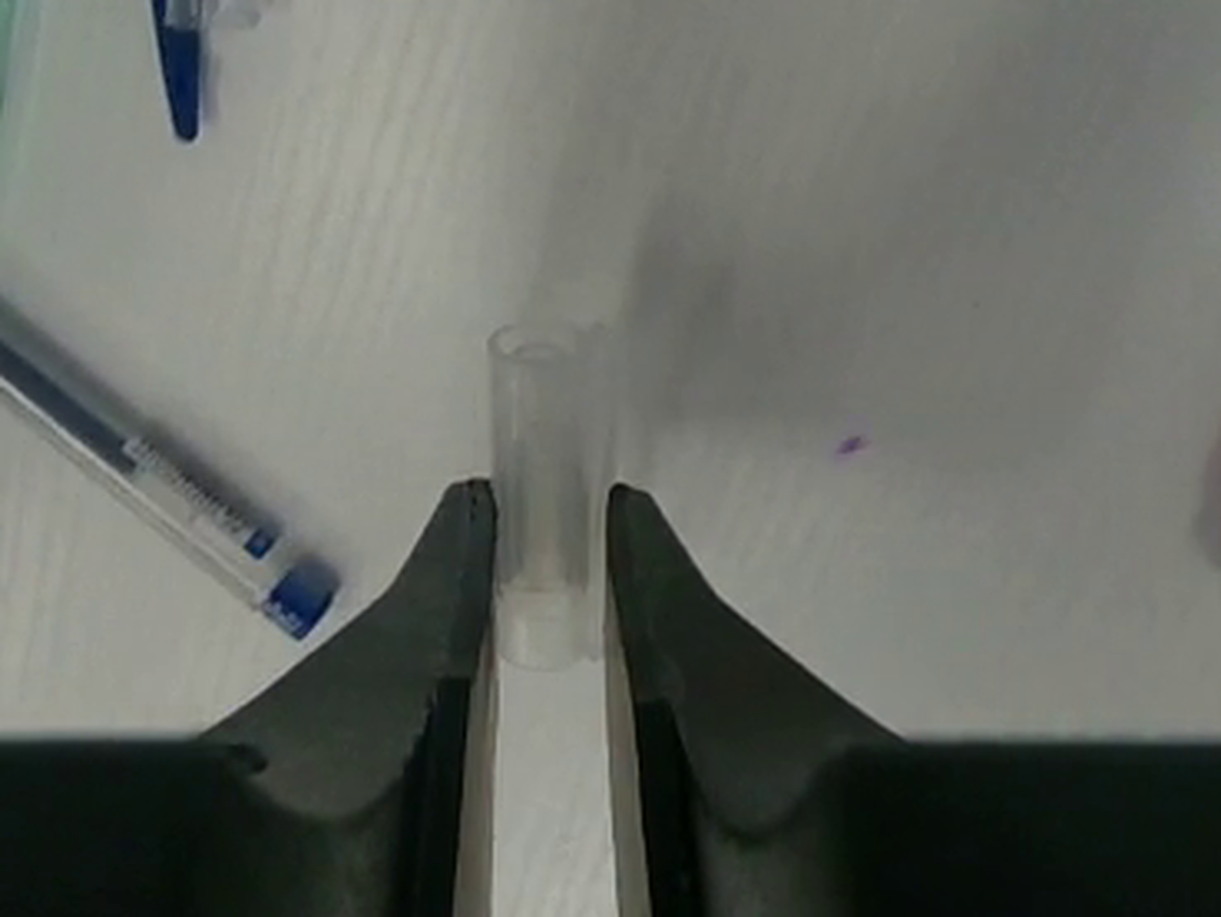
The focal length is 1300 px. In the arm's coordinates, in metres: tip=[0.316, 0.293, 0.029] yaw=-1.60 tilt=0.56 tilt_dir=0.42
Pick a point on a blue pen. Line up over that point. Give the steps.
Blue pen: at (243, 547)
Going straight down, the gripper lands at: (561, 503)
Offset right in the image ≈ -0.050 m
Offset up in the image ≈ -0.020 m
Image right, in the arm's axes = (cos(yaw), sin(yaw)) = (cos(-1.60), sin(-1.60)) = (-0.029, -1.000)
Image up, in the arm's axes = (-sin(yaw), cos(yaw)) = (1.000, -0.029)
Move = offset right × image right + offset up × image up = -0.050 × (-0.029, -1.000) + (-0.020) × (1.000, -0.029) = (-0.019, 0.051) m
Goal = tip + move = (0.316, 0.293) + (-0.019, 0.051) = (0.297, 0.344) m
Distance to move = √((-0.019)² + 0.051²) = 0.054 m
Lined up before the move (within 0.02 m)? 0.054 ≥ 0.02, so no
